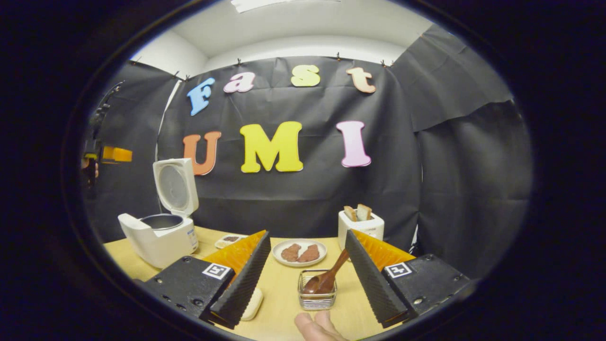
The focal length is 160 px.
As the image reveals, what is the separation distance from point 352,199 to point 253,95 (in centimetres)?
74.8

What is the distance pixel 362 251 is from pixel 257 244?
0.298ft

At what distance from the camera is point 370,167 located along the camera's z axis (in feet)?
2.279

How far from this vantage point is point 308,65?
671 millimetres

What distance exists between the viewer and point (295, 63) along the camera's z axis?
654 millimetres

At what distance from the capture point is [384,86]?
2.250ft

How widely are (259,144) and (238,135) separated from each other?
118 mm

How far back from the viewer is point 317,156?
2.223 feet

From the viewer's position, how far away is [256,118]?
0.644 meters

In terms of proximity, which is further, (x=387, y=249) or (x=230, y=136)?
(x=230, y=136)

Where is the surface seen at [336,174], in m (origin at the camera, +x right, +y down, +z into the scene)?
(0.148, 0.002, 0.679)

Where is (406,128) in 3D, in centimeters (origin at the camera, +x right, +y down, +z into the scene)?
(59.3, -29.9, 69.4)

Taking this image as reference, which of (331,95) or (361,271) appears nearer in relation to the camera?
(361,271)

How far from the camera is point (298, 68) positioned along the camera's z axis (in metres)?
0.663

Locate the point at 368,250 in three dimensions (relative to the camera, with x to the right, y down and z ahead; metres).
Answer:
(0.053, 0.072, 0.103)

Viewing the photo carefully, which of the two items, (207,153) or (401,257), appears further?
(207,153)

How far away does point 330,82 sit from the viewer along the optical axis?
69.2 cm

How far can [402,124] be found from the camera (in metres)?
0.694

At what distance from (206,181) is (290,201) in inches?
16.24

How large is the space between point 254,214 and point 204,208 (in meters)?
0.258

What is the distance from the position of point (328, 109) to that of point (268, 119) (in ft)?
0.985
